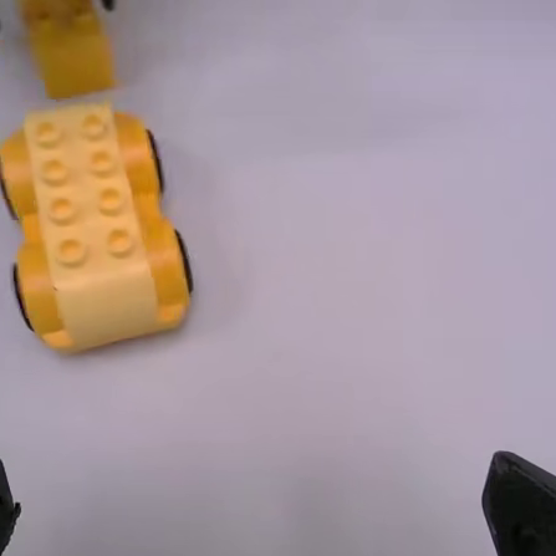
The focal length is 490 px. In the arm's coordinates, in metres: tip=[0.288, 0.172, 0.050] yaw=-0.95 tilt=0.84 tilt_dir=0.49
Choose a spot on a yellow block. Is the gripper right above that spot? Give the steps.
Yellow block: at (75, 64)
Spot straight below the gripper: (216, 490)
Offset right in the image ≈ -0.067 m
Offset up in the image ≈ 0.177 m
Image right, in the arm's axes = (cos(yaw), sin(yaw)) = (cos(-0.95), sin(-0.95)) = (0.582, -0.813)
Image up, in the arm's axes = (-sin(yaw), cos(yaw)) = (0.813, 0.582)
Move = offset right × image right + offset up × image up = -0.067 × (0.582, -0.813) + 0.177 × (0.813, 0.582) = (0.105, 0.157) m
New position = tip + move = (0.288, 0.172) + (0.105, 0.157) = (0.393, 0.329) m
Length of the move = √(0.105² + 0.157²) = 0.189 m
Lined up (within 0.02 m)? 0.189 ≥ 0.02, so no
